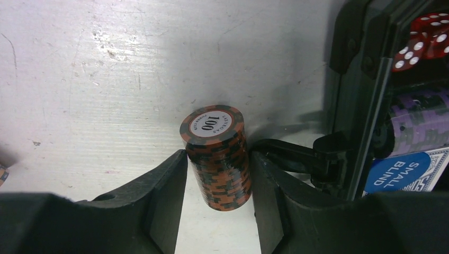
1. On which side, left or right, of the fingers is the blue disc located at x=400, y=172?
Right.
